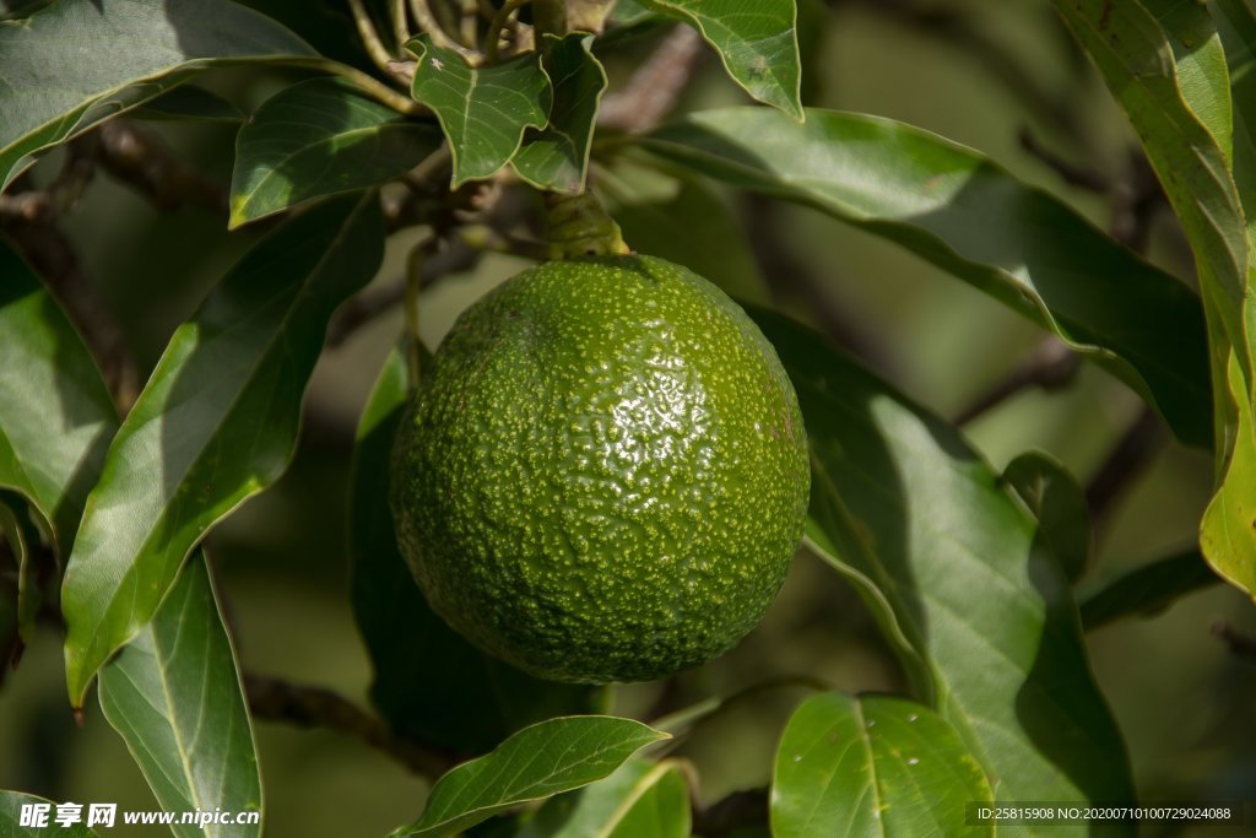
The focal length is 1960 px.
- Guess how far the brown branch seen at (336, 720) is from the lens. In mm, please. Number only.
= 509
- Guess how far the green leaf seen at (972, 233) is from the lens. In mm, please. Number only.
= 458
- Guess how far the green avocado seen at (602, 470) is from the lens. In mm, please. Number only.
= 389
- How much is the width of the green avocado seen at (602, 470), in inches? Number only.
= 3.4
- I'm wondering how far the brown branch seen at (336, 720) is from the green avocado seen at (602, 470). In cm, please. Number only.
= 15.5
